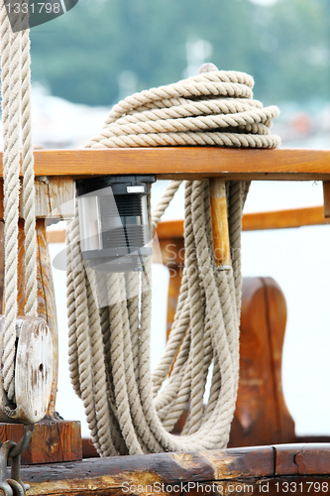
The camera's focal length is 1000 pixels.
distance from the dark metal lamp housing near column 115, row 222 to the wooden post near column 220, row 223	21 centimetres.
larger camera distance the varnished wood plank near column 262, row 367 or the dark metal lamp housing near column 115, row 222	The varnished wood plank.
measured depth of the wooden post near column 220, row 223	164 centimetres.
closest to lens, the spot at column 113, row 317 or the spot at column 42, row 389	The spot at column 42, row 389.
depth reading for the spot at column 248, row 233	231 centimetres.
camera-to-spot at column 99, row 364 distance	157 centimetres.
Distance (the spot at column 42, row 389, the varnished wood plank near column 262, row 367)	98 centimetres.
